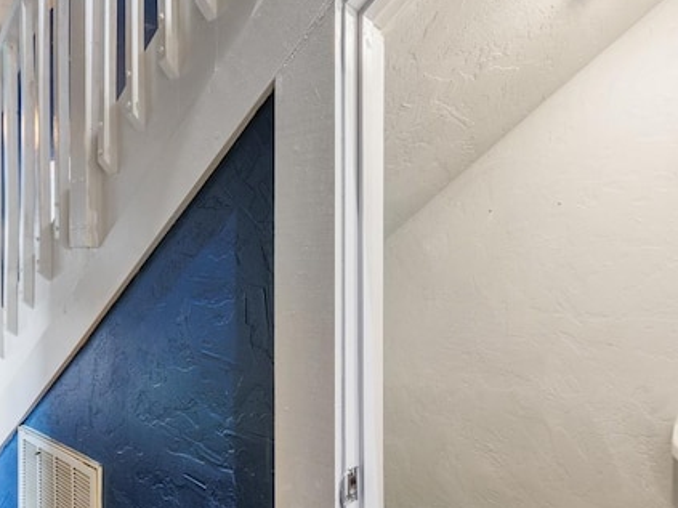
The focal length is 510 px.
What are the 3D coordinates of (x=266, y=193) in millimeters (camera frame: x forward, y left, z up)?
(838, 120, 100)

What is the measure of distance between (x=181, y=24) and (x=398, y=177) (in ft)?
3.00

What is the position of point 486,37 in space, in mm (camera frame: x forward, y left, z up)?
(1317, -370, 545)

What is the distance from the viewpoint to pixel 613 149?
1.58 m

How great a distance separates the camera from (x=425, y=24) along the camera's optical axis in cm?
126

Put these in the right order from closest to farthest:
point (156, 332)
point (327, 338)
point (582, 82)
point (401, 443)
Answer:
1. point (327, 338)
2. point (156, 332)
3. point (582, 82)
4. point (401, 443)

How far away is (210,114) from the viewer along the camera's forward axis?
0.91 metres

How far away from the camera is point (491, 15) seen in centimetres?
127

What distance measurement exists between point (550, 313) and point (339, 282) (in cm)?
119

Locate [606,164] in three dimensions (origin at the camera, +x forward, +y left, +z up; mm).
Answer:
(1594, -814, 272)

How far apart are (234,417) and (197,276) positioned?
268 millimetres

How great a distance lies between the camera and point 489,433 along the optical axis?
1.78m

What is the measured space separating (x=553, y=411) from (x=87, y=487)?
4.57 ft

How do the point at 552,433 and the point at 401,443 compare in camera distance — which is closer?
the point at 552,433

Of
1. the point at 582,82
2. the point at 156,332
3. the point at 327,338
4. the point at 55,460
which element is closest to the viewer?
the point at 327,338

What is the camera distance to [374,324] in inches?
29.7

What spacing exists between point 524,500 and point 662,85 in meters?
1.36

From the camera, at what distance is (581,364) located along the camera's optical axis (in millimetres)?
1632

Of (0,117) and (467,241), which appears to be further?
(467,241)

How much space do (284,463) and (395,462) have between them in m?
1.35

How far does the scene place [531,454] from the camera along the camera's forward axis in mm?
1706

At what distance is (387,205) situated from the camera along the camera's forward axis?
1.85 m

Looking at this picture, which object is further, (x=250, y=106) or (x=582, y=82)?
(x=582, y=82)
